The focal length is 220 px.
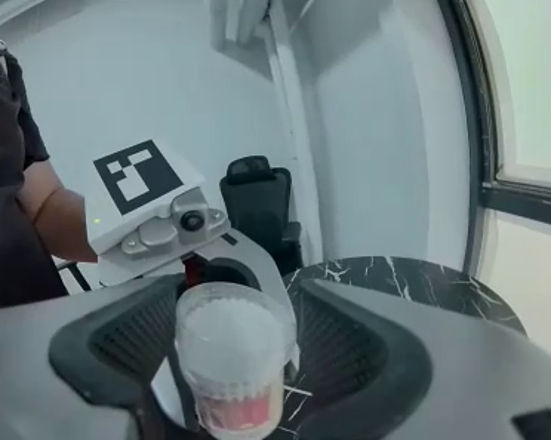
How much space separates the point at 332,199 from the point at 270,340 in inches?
53.45

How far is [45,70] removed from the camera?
0.926 meters

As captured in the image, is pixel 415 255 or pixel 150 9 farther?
pixel 150 9

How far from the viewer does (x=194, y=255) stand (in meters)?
0.159

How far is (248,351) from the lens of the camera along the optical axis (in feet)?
0.339

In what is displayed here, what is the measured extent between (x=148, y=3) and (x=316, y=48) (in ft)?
4.393

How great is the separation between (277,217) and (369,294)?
1.351 meters

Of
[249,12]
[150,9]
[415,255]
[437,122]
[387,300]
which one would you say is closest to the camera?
[387,300]

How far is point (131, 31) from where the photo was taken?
104.4cm

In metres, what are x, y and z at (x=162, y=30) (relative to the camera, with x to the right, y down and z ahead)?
(-0.796, -1.345, 1.107)

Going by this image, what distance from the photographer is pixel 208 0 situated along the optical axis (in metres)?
0.738

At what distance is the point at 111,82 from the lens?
113.5cm

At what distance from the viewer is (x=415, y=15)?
492 millimetres

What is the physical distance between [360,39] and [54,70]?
83.06 inches

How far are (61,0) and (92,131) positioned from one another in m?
1.255

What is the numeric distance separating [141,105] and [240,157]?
0.819m

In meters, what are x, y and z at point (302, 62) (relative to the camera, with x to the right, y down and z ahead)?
(0.196, -0.928, 1.142)

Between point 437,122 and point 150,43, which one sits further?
point 150,43

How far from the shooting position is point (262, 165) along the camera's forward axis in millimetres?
1380

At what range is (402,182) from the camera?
31.06 inches

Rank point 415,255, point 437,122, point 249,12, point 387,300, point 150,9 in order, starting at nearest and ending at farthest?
point 387,300
point 437,122
point 415,255
point 249,12
point 150,9

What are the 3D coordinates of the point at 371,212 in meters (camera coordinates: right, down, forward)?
(0.445, -0.023, 1.039)
